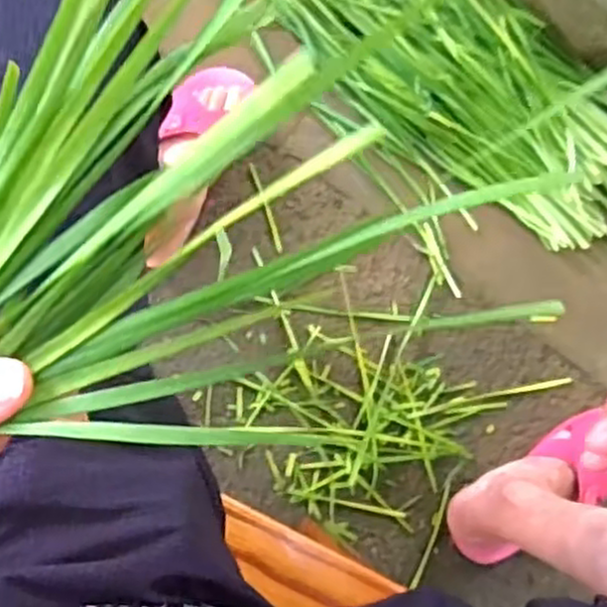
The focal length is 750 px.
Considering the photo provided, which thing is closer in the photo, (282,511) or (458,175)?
(282,511)

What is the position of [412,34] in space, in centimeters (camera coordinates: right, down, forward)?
(11.1, -27.9, 83.8)

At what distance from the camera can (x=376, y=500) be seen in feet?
2.64

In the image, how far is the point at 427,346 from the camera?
0.84m

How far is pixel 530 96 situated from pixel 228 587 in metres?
0.68

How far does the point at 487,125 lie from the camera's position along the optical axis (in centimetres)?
86.0

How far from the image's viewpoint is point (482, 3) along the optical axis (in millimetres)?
855

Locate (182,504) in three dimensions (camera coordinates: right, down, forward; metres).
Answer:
(-0.055, 0.091, 0.327)

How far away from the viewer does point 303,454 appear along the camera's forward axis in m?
0.80

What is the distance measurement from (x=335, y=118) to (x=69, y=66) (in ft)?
2.11

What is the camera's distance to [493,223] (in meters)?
0.89

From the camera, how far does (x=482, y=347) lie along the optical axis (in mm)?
858

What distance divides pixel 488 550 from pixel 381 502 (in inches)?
4.69

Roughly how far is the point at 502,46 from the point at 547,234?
208 mm

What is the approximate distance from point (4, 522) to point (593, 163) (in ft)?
2.44

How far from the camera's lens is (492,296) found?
87.2 cm

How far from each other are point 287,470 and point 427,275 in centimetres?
26.9

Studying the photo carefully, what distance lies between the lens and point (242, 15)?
1.293ft

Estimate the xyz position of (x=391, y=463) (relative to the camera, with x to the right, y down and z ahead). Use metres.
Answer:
(0.094, 0.176, 0.813)
